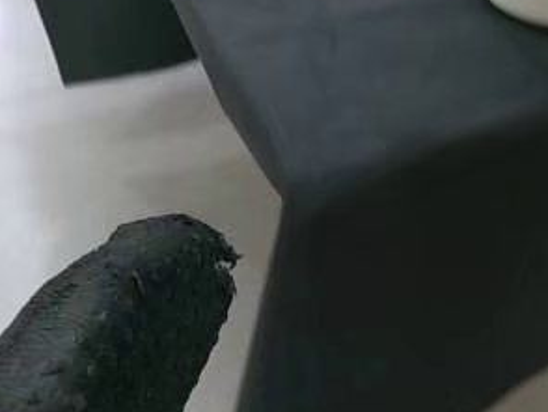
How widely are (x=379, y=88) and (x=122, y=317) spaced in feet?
0.51

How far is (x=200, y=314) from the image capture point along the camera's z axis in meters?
0.10

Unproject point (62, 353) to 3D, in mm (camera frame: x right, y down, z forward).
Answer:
(-18, 13, 71)

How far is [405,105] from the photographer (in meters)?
0.22

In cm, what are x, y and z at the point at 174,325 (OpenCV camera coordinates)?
(-1.1, 1.3, 8.9)

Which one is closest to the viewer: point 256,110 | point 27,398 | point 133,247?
point 27,398

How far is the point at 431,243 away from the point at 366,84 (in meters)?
0.05

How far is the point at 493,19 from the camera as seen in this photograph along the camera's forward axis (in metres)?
0.25

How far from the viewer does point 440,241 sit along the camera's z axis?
0.23 m

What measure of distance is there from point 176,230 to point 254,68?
136 millimetres

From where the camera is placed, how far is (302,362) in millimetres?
224

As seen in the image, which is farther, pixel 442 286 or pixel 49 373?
pixel 442 286

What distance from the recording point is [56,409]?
66mm

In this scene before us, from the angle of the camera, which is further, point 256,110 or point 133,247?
point 256,110

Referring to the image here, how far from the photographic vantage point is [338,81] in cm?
22.2

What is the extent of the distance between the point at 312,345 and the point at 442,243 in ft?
0.16

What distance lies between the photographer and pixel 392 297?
229mm

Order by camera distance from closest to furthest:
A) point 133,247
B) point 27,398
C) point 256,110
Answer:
1. point 27,398
2. point 133,247
3. point 256,110

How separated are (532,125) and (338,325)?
0.273 feet

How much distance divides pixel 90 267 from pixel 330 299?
138mm

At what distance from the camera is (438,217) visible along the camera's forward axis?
22.1 centimetres

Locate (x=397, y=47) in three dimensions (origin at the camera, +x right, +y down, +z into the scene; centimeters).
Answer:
(3.9, -5.0, 23.5)
